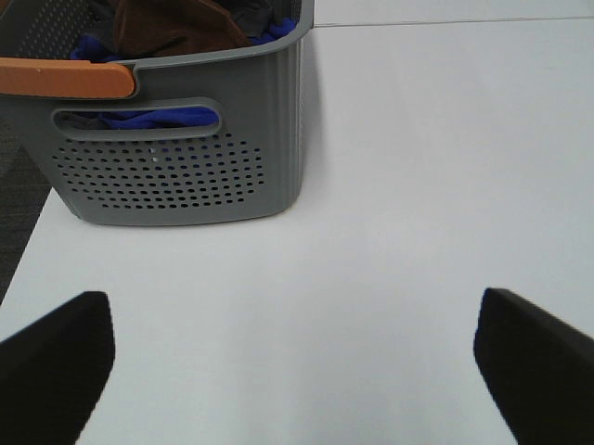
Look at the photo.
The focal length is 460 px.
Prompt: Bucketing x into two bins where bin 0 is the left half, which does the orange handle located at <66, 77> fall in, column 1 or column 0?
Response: Column 0

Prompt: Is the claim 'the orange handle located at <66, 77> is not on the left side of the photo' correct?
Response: No

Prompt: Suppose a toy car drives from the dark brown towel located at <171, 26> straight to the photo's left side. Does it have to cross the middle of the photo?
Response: No

